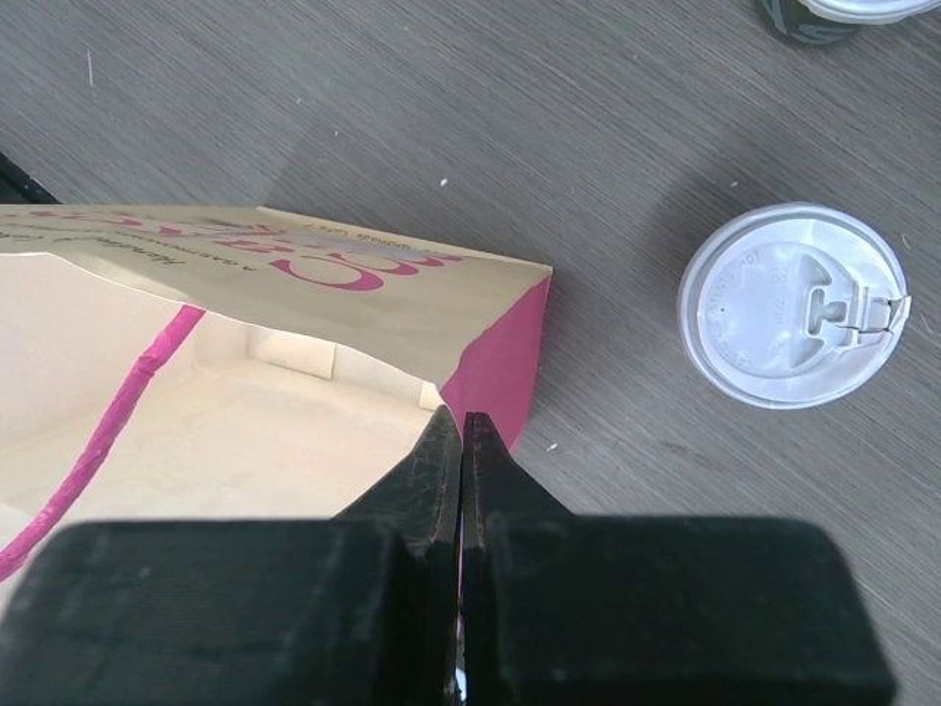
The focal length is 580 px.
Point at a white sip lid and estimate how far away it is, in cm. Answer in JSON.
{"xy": [791, 302], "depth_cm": 24.4}
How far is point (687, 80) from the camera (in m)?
0.324
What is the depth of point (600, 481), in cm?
37.9
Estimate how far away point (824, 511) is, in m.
0.349
